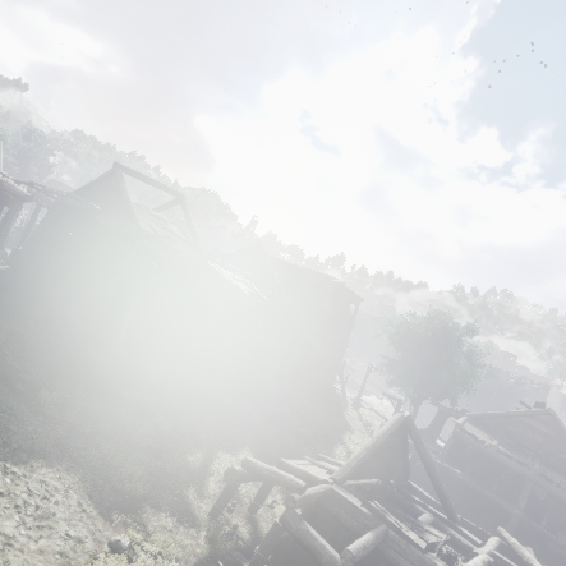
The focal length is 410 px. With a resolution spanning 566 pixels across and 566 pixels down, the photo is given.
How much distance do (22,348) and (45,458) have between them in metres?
6.25

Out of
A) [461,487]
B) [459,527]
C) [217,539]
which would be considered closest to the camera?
[217,539]

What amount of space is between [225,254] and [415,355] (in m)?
22.5

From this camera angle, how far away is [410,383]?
42.3 m

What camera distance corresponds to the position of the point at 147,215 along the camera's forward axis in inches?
860

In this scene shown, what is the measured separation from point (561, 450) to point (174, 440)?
80.9ft

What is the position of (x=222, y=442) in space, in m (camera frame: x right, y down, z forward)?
(-3.00, 7.68, 20.78)

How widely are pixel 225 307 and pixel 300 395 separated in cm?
1225

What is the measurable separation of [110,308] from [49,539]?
36.5 feet

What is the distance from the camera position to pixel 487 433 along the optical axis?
97.7 ft

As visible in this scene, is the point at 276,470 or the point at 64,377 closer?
the point at 276,470

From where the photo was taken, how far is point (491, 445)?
2790 cm

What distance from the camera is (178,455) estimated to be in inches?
683

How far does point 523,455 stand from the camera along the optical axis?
92.9 ft

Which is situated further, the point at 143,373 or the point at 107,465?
the point at 143,373

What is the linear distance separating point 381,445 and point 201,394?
32.5ft

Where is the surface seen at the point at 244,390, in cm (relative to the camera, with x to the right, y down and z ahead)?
(-251, 665, 2663)

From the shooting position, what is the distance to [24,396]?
14.8 metres

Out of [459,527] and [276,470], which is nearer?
[276,470]

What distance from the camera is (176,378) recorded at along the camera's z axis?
21610 mm

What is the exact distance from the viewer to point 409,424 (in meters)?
19.5

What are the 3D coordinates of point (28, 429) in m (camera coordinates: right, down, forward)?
(-8.40, 4.78, 13.60)

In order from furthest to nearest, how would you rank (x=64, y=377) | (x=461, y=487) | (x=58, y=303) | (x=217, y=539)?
1. (x=461, y=487)
2. (x=58, y=303)
3. (x=64, y=377)
4. (x=217, y=539)
